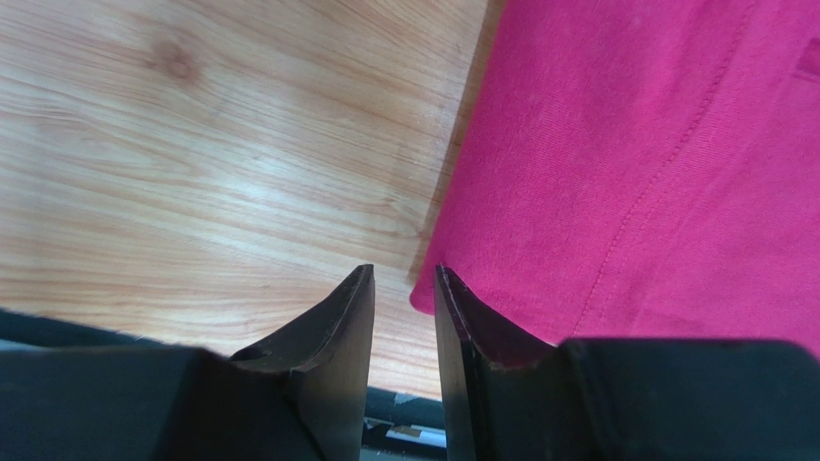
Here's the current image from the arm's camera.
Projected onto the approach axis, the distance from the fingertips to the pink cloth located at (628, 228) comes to 20 mm.
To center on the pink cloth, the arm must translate right.
